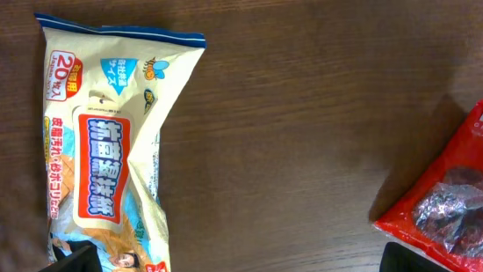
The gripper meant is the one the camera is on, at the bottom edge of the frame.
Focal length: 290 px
**Which direction, left or right, aligns the end effector with the packet seen at [118, 69]? Return JSON.**
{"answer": "left"}

**As viewed from the wrist camera, by how much is the packet seen at [118, 69] above or below the gripper's line? [metres] Return JSON. Count down as positive.**
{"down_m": -0.040}

**0.09 meters forward along the gripper axis — would that still leave it short of the packet seen at [118, 69]? Return JSON.**
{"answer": true}

